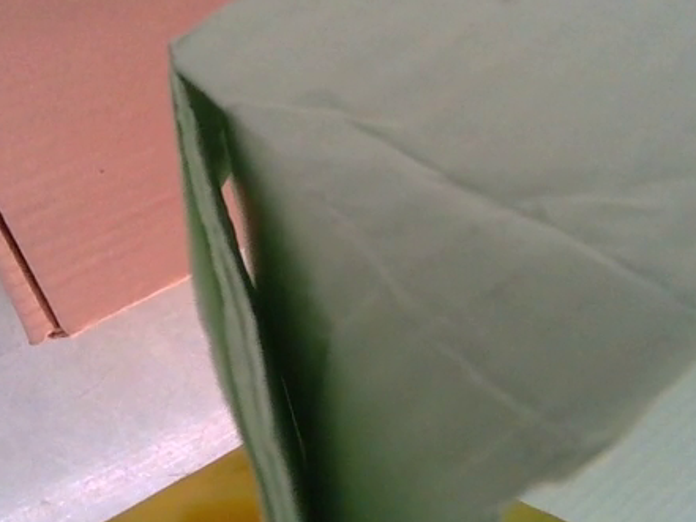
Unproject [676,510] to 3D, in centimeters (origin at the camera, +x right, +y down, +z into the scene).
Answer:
(22.5, 17.1, 43.8)

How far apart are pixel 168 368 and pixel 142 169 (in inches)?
3.50

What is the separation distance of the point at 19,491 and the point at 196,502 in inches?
6.88

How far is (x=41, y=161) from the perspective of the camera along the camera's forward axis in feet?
0.502

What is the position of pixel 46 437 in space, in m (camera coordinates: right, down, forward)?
(-0.103, 0.061, 0.210)

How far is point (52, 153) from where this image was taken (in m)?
0.154

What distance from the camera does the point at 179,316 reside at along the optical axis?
0.225 m

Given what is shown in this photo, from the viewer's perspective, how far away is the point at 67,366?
8.18 inches

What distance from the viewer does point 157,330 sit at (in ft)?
0.727

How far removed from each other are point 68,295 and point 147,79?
0.203ft

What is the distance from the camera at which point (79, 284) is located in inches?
6.48

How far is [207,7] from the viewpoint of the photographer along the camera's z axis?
0.165 m

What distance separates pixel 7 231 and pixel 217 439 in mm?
123

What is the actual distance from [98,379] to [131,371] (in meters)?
0.012

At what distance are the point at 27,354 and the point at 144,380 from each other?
0.135ft

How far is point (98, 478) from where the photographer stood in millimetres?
222

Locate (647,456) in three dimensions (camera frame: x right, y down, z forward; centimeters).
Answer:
(19.1, 12.5, 40.5)

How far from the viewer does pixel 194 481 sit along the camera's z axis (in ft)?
0.248
